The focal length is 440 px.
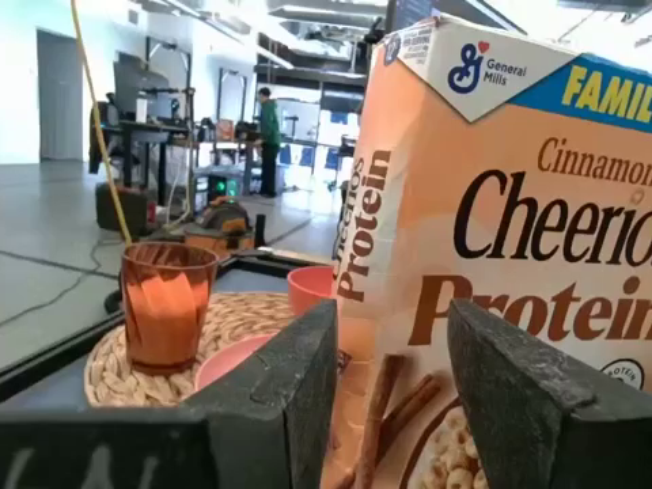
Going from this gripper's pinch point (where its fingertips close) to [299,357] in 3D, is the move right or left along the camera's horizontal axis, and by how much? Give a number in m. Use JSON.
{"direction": "left", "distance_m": 0.022}

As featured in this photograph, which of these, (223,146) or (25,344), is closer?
(25,344)

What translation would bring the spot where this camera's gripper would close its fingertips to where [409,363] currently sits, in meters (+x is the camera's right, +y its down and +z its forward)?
(0.022, 0.036, 0.097)

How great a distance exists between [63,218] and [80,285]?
182.6 cm

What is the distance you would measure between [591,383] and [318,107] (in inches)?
216.30

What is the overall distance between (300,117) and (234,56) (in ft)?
3.470

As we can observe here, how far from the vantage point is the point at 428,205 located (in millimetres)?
180

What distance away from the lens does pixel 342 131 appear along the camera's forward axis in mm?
5314

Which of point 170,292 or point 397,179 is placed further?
point 170,292

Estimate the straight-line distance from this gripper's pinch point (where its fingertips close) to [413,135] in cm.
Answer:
9.0

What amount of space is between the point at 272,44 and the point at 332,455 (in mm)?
5733

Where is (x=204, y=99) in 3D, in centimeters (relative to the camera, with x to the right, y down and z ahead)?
(-140.7, -168.6, 523.0)

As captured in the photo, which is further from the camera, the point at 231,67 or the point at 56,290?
the point at 231,67

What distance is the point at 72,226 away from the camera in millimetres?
4075

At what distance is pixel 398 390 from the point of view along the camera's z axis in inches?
8.14

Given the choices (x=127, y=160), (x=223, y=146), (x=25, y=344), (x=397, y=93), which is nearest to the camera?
(x=397, y=93)

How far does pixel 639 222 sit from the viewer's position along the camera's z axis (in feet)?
0.701

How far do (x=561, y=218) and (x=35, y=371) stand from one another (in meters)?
0.460

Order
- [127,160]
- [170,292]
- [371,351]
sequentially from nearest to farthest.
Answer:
[371,351]
[170,292]
[127,160]

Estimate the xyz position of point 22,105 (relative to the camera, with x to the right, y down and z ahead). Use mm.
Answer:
(-3665, -1687, 5554)

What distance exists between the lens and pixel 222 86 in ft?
17.154

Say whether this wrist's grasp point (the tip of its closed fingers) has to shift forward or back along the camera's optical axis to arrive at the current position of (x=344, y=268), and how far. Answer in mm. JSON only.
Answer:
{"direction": "forward", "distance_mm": 85}

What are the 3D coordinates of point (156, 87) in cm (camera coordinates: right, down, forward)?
(-157.2, -146.6, 421.6)

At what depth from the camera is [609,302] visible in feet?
0.747

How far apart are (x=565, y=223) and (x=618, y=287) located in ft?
0.193

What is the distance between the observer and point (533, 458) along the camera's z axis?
0.064 meters

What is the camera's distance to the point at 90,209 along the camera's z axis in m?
4.664
